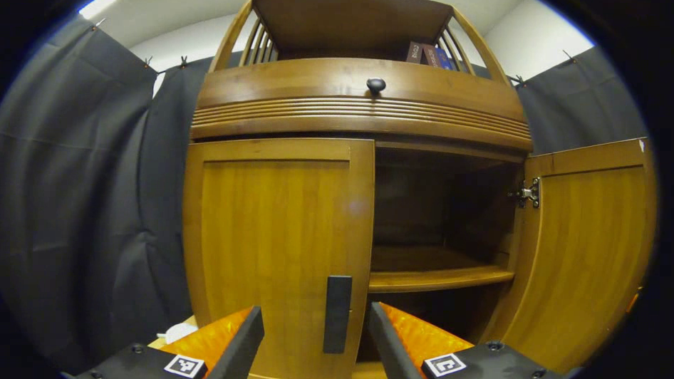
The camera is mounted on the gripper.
[request] Depth comparison between the shoe cabinet at <361, 159> and point <425, 188>: which is farther?
a: the shoe cabinet at <361, 159> b: point <425, 188>
[reply] b
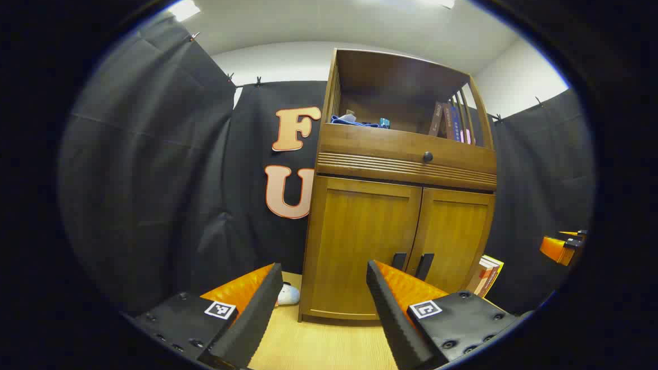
[request] Depth comparison between point <287, 73> and the cabinet at <398, 202>: which is farther?
a: the cabinet at <398, 202> b: point <287, 73>
[reply] b
